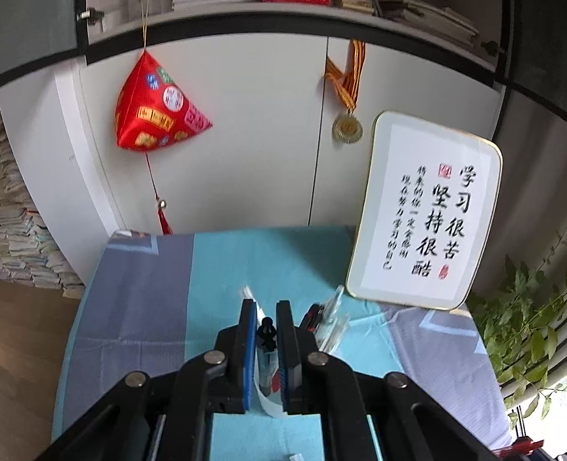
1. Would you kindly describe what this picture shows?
A black gripper reaches over a blue and grey-purple surface toward a white holder of pens, with white panels, hanging decorations, a sign with Chinese writing and a leafy plant around it.
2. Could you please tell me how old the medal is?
I'm sorry, but the medal's age can't be told from the photo.
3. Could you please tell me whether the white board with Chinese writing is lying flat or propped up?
Propped up, leaning back
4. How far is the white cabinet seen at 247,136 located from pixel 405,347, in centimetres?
about 48.0 cm
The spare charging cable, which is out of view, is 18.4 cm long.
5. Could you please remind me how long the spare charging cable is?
18.4 cm
